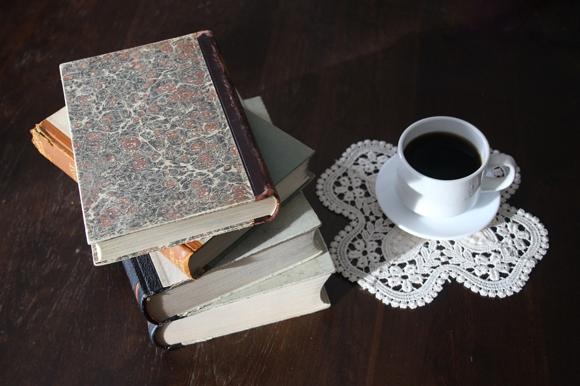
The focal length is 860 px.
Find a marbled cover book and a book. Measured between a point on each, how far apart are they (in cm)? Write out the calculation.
Marbled cover book: pixel (151, 137), depth ~ 70.7 cm
Book: pixel (272, 152), depth ~ 73.4 cm
Difference across the image ~ 10.0 cm
Depth difference = 73.4 - 70.7 = 2.7 cm
Straight-line distance = sqrt(difference across the image**2 + depth difference**2) = sqrt(10.0**2 + 2.7**2) = 10.4 cm
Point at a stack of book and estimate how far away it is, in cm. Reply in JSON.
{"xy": [188, 190], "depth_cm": 67.4}
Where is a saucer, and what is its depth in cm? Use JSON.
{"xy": [431, 223], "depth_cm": 80.5}
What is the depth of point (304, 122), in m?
0.902
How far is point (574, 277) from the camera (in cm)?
78.8
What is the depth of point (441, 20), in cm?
99.3
